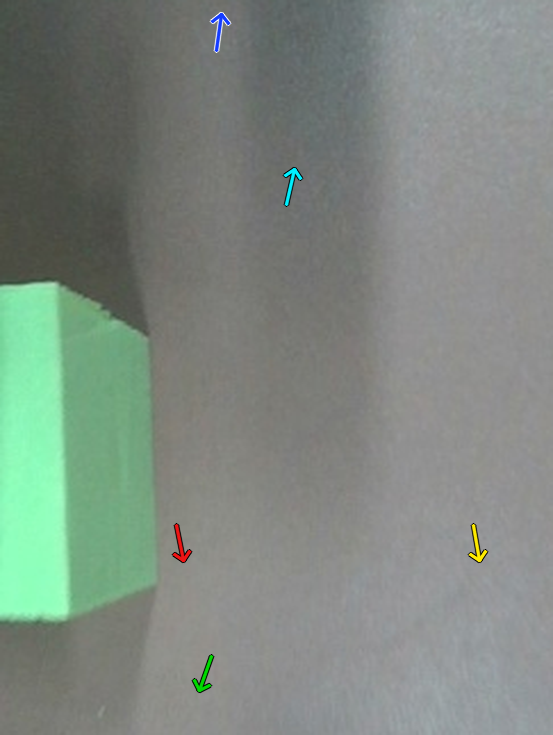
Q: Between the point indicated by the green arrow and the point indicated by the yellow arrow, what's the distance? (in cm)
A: 7.5 cm.
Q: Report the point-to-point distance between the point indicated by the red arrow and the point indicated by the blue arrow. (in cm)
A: 13.5 cm.
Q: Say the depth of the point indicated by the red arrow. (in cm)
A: 21.2 cm.
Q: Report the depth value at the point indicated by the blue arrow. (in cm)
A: 23.2 cm.
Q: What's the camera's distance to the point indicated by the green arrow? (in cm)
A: 20.7 cm.
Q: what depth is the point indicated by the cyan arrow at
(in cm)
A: 22.3 cm.
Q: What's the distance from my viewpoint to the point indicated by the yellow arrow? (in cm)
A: 20.2 cm.
